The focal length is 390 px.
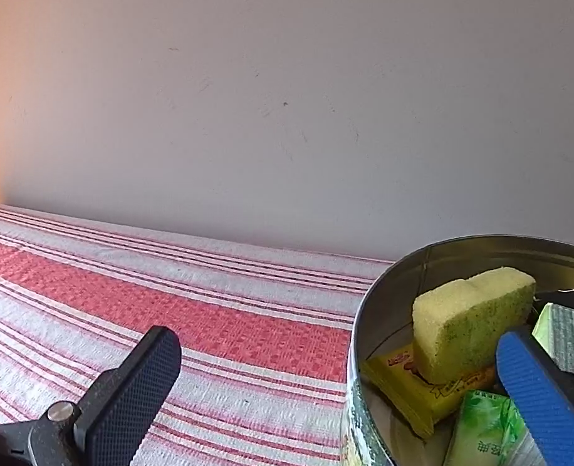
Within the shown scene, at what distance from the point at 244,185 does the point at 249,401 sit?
206mm

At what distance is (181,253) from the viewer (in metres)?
0.340

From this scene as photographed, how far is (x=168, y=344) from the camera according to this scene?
0.097 metres

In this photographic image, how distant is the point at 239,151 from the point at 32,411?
0.266m

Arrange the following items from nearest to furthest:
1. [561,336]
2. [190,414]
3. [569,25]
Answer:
[561,336] → [190,414] → [569,25]

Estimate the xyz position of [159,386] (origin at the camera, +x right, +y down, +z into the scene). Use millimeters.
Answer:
(-34, 39, 91)

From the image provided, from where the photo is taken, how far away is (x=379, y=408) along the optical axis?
191 millimetres

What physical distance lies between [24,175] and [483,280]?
0.523 metres

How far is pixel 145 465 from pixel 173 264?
7.52 inches

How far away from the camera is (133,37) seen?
1.034 ft

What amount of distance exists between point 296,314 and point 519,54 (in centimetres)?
26.8

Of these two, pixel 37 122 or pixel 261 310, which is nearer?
pixel 261 310

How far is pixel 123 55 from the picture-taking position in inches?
12.81

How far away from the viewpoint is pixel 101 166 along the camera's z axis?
38.3 cm

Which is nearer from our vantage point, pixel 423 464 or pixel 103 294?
pixel 423 464

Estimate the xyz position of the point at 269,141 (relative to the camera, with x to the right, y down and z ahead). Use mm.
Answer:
(-16, -79, 328)

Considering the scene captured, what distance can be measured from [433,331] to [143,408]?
144 millimetres

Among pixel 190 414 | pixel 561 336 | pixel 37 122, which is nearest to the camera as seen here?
pixel 561 336

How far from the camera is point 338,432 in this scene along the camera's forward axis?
0.176 m

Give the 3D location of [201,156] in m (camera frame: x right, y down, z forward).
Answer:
(-0.081, -0.070, 0.350)

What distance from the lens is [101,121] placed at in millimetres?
361

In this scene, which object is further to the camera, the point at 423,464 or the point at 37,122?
the point at 37,122

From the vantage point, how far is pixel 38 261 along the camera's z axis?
31.4 cm
